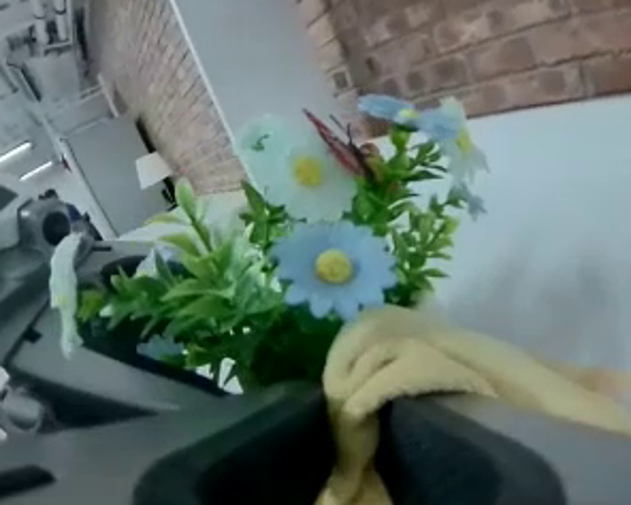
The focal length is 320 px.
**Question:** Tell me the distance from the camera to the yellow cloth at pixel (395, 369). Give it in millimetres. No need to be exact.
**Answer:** That's 99 mm.

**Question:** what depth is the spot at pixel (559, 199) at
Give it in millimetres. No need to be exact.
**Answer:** It's roughly 257 mm from the lens.

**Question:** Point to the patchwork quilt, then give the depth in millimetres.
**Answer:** I can't tell, because I don't see any patchwork quilt.

